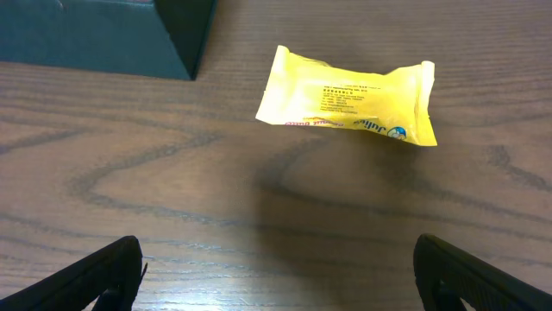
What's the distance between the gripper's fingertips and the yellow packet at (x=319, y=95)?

13.7 cm.

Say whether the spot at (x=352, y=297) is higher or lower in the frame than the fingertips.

Lower.

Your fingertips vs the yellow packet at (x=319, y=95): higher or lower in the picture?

Lower.

